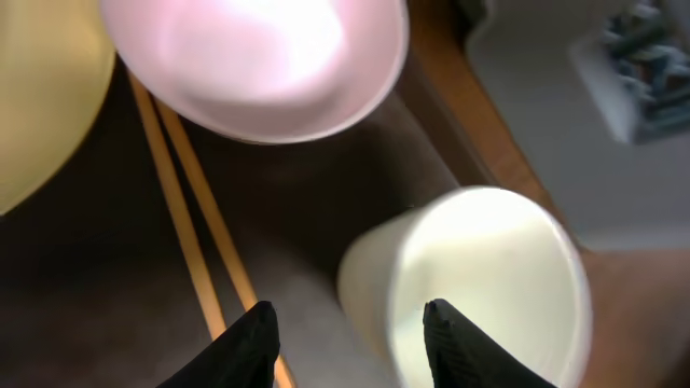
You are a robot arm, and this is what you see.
For the next grasp on the yellow plate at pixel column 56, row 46, shift left or shift right?

left

Approach-axis distance from fingertips to the yellow plate, please. In centimetres, please.

8.9

